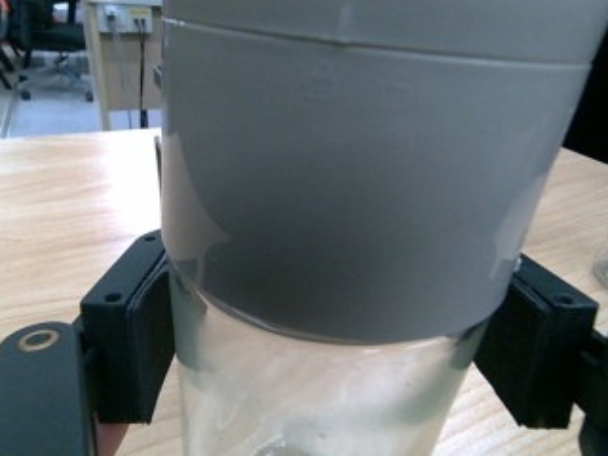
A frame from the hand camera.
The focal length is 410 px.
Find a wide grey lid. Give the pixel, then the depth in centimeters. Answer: (369, 171), 4.3 centimetres
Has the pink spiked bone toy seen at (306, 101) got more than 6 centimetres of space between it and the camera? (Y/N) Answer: I can't tell, because I don't see any pink spiked bone toy.
